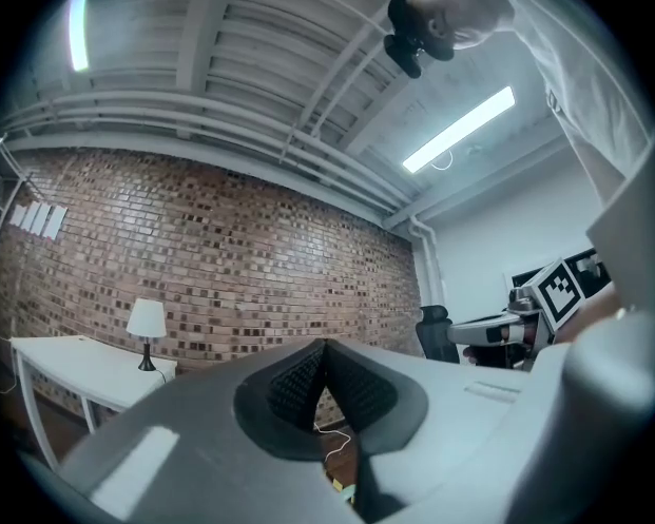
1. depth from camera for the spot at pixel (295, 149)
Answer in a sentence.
The distance between the lens and the spot at pixel (295, 149) is 1.266 m.
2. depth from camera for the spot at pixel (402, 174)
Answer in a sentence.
The distance between the lens and the spot at pixel (402, 174) is 2.033 m.
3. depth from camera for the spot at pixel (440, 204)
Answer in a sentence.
The distance between the lens and the spot at pixel (440, 204) is 1.840 m.
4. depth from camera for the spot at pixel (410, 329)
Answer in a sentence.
The distance between the lens and the spot at pixel (410, 329) is 2.042 m.
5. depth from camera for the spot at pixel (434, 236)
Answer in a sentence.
The distance between the lens and the spot at pixel (434, 236) is 2.131 m.
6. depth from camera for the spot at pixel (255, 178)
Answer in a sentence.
The distance between the lens and the spot at pixel (255, 178) is 1.376 m.
